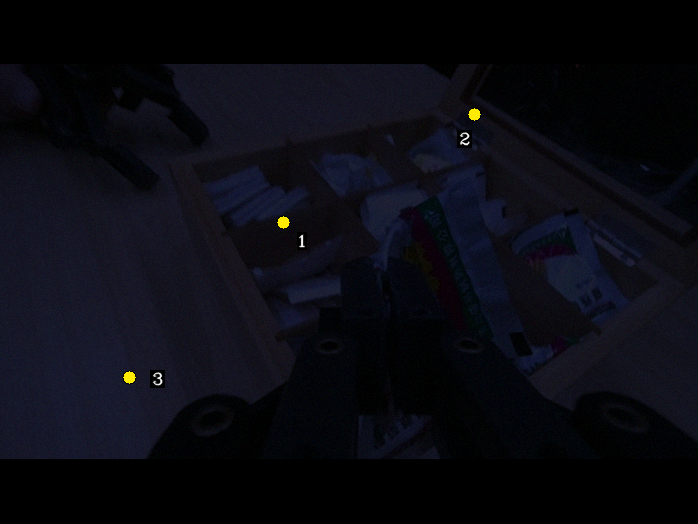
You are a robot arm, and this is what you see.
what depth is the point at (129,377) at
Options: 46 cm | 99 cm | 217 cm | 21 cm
21 cm

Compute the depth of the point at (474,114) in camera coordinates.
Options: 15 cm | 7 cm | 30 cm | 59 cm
30 cm

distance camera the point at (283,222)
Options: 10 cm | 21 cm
21 cm

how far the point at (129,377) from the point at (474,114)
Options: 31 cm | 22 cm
31 cm

